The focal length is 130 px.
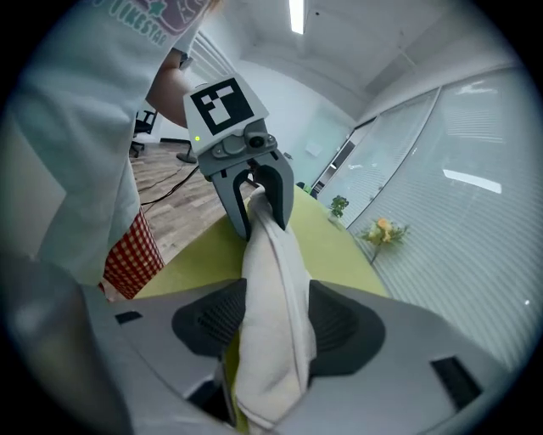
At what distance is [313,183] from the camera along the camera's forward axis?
2.601m

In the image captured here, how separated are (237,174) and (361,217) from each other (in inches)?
33.88

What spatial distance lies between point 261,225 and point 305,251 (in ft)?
0.446

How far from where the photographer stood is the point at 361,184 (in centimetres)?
93.7

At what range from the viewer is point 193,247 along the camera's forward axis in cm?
12.5

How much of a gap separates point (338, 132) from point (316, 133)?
0.458 meters

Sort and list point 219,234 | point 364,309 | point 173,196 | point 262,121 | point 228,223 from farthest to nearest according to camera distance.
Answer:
point 173,196 > point 228,223 > point 219,234 > point 262,121 > point 364,309

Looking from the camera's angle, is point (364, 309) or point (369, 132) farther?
point (369, 132)

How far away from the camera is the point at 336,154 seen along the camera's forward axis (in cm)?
230.0

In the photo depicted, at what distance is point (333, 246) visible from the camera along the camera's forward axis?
0.381m

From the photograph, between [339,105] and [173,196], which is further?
[339,105]

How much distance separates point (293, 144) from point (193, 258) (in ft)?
9.045

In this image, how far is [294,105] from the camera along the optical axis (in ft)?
6.754

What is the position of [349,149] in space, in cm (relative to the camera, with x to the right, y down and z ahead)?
(153.0, -140.3, 221.0)

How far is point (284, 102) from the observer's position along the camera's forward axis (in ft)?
6.750

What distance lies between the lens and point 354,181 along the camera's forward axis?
1089mm

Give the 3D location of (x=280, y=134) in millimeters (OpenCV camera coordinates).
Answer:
(113, -1685, 2326)

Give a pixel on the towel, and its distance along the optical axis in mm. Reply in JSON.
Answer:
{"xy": [271, 273], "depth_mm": 115}
